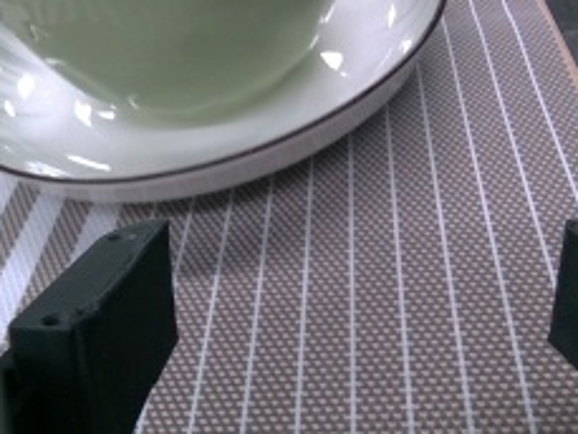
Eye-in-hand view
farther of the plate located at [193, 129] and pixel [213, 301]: the plate located at [193, 129]
